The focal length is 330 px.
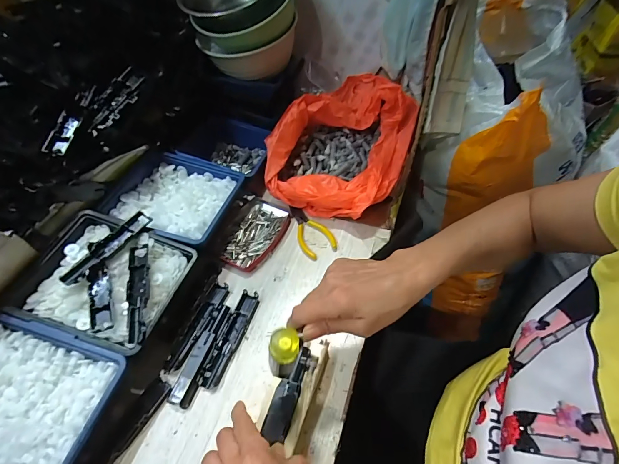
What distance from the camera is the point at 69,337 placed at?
1.153 feet

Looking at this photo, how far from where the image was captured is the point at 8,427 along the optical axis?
313mm

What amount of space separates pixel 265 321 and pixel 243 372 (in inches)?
2.54

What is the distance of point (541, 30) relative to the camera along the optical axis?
64.7 centimetres

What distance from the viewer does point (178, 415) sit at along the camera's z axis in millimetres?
360

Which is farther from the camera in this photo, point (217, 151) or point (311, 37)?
point (217, 151)

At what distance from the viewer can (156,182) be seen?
522mm

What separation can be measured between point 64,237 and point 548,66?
0.771 meters

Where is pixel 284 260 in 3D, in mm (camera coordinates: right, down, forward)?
(-35, 41, 476)

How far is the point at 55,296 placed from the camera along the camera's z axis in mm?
379

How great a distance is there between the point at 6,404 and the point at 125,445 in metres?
0.119

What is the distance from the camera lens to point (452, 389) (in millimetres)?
408

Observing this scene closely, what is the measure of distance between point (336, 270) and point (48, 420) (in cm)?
31.1

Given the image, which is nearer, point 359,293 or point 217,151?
point 359,293

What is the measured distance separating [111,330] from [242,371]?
0.152 metres

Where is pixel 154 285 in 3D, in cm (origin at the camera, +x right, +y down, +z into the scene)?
(-18.9, 6.5, 40.4)

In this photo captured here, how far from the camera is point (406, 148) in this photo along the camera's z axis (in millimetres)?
493

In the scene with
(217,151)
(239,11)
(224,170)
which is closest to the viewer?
(239,11)

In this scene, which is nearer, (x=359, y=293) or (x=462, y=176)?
(x=359, y=293)

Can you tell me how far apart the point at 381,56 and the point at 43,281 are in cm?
59.4

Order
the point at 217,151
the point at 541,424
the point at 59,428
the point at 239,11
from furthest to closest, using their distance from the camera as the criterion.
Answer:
the point at 217,151, the point at 239,11, the point at 59,428, the point at 541,424

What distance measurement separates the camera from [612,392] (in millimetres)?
196

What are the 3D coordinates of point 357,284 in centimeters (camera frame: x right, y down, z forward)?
(4.1, 4.4, 28.1)
